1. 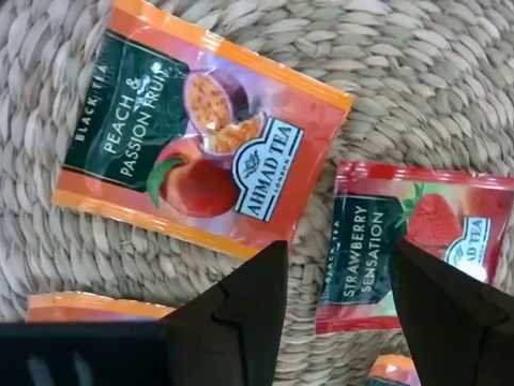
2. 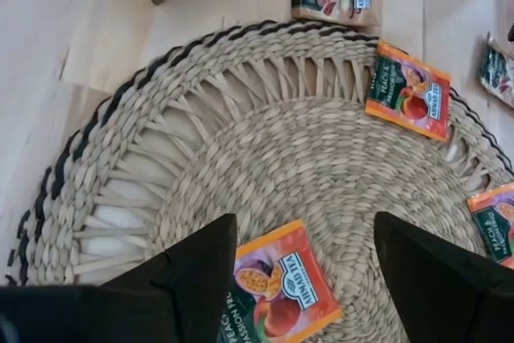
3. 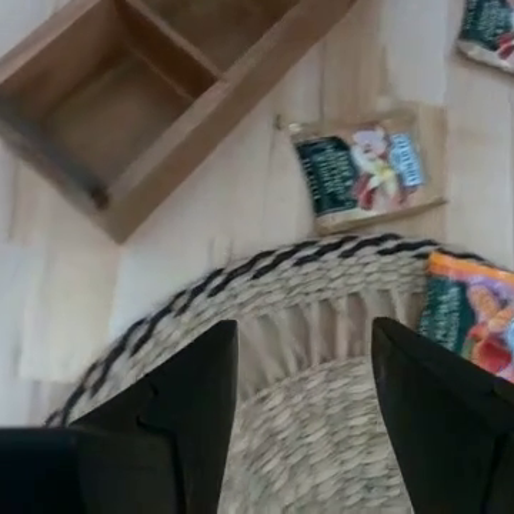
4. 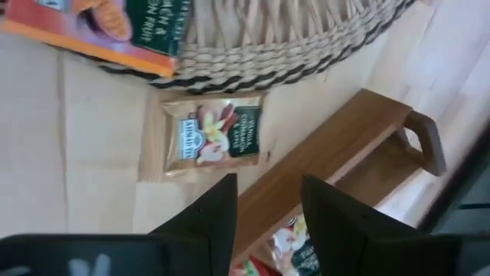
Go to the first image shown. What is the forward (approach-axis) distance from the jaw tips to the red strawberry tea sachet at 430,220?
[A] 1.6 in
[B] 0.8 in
B
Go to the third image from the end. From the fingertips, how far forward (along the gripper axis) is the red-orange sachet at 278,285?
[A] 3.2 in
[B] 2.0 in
B
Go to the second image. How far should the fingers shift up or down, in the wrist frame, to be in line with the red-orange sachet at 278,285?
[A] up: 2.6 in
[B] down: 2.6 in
B
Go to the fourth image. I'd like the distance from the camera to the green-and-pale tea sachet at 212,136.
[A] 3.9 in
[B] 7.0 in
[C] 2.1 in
B
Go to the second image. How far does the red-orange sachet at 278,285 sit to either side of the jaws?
left: 0.4 in
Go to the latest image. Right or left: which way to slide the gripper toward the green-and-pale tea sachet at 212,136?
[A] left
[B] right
A
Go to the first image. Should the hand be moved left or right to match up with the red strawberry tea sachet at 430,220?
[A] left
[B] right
B
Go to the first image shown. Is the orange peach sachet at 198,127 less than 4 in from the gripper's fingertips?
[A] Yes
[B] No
A
